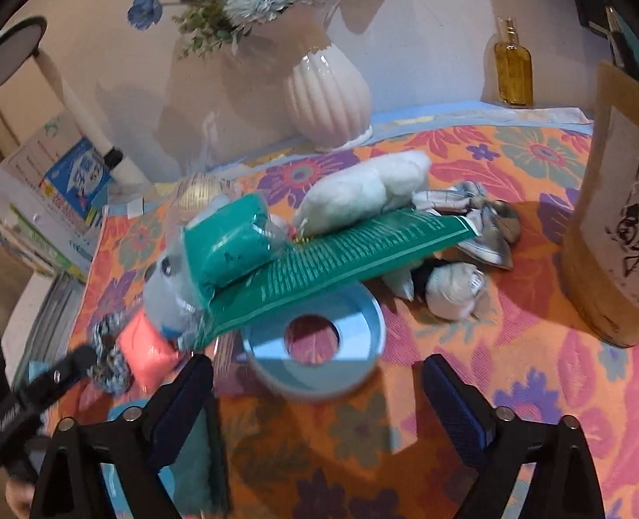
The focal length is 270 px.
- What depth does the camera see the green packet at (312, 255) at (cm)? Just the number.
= 13.1
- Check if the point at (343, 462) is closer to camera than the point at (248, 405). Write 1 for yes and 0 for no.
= 1
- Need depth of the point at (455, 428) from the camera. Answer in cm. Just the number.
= 7.0
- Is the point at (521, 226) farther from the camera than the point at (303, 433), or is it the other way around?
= point at (521, 226)
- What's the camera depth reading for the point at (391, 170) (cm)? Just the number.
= 14.5
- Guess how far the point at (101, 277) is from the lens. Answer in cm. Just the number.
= 30.6
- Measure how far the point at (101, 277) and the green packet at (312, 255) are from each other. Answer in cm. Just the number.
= 36.7
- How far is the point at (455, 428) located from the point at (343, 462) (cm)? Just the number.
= 5.8
